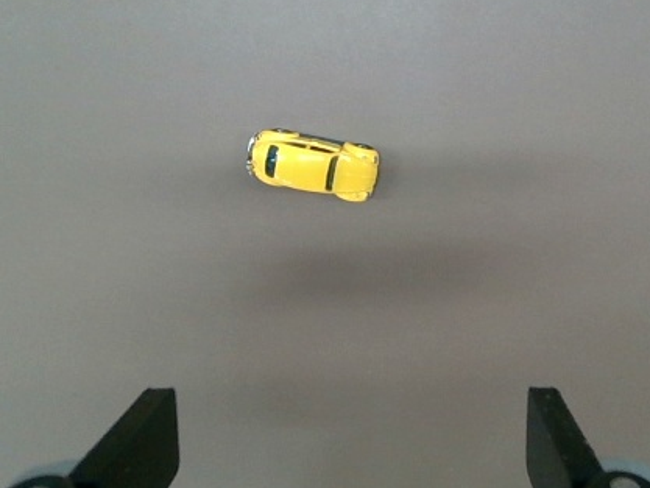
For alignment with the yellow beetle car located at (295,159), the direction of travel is left.
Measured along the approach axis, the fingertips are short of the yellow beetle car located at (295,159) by 0.329 m.
